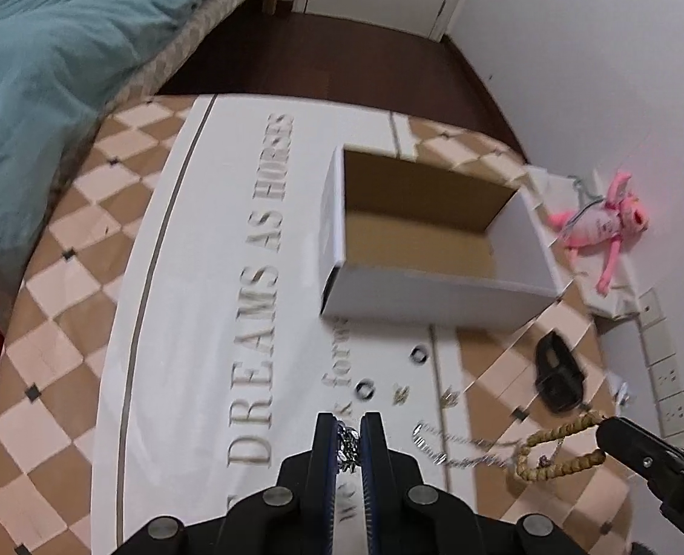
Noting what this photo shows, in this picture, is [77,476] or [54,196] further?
[54,196]

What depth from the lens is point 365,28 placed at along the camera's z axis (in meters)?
1.857

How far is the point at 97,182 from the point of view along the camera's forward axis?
30.1 cm

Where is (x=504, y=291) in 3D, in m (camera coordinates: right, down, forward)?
(0.113, 0.008, 0.242)

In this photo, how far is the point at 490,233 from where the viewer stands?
0.351 meters

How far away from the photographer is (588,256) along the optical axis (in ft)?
2.642

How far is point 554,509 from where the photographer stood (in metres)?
0.220

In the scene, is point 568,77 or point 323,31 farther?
point 323,31

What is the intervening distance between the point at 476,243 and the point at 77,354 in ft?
1.191

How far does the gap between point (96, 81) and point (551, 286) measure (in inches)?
20.05

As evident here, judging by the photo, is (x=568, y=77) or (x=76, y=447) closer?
(x=76, y=447)

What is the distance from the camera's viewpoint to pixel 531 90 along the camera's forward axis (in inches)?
46.57

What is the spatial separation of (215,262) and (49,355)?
152 mm

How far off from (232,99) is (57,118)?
0.706 ft

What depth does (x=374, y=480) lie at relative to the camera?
0.076m

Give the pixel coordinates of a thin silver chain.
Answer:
[448, 448]

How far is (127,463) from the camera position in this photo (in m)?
0.187

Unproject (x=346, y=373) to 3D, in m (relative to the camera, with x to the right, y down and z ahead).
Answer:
(0.003, 0.068, 0.255)
